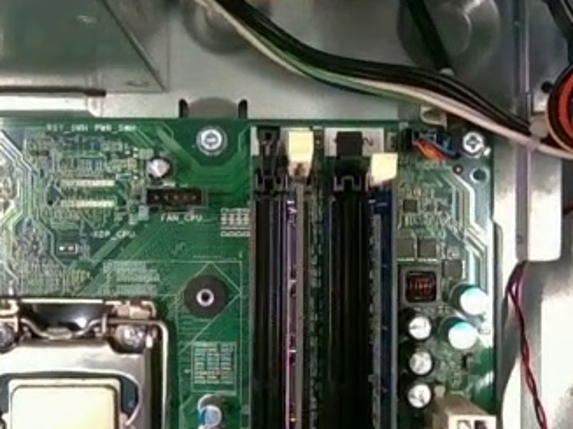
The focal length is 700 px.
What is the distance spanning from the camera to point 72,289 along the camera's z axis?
19.0 cm

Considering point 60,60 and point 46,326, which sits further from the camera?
point 46,326

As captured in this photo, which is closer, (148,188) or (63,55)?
(63,55)

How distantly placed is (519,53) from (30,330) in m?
0.160

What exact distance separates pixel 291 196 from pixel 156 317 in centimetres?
5.0

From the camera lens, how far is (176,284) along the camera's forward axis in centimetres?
19.2

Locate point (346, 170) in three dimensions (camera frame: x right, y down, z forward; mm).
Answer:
(15, -11, 183)

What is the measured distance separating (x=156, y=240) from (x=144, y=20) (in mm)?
63

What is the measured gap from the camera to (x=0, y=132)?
7.48 inches

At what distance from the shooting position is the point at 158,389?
0.621 ft

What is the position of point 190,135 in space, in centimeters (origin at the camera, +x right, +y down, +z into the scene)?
(-2.7, -2.2, 19.3)

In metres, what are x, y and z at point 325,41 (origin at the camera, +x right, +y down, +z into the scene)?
(0.011, -0.051, 0.205)

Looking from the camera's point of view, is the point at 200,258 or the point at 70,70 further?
the point at 200,258

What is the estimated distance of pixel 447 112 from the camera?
0.193 meters

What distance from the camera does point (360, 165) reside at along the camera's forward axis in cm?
18.2

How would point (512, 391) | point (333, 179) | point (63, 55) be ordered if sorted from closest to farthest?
point (63, 55)
point (333, 179)
point (512, 391)

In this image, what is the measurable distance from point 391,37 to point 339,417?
0.361 ft

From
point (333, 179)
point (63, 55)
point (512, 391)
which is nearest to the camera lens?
point (63, 55)

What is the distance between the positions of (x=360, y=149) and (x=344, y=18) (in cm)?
4.7

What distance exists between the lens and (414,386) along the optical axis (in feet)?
0.605

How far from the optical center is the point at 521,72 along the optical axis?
20.5 cm

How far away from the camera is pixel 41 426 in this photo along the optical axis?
184mm

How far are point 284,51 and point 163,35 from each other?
3.4 centimetres
